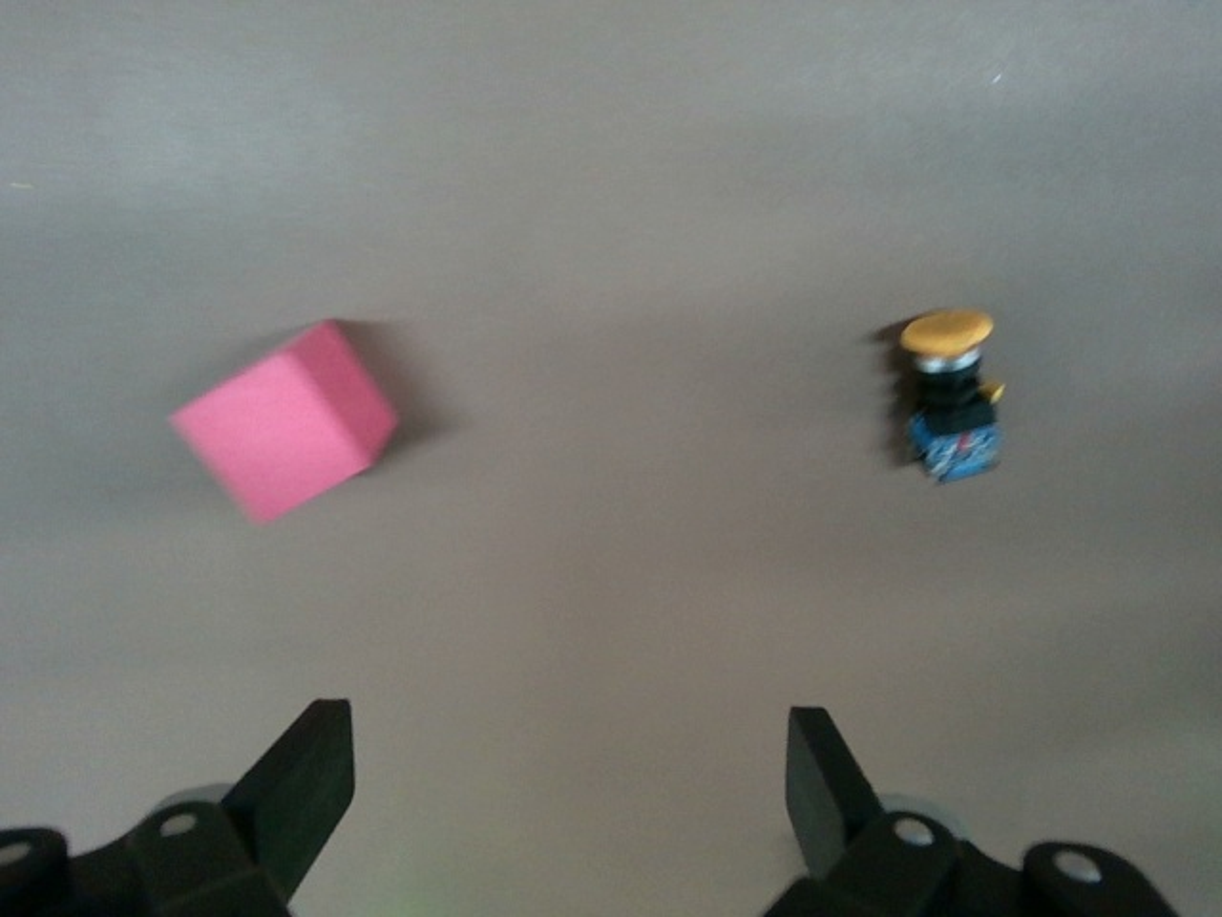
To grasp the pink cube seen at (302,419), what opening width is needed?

I'd put it at 7.9 cm.

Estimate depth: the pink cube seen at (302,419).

Approximately 30.9 cm.

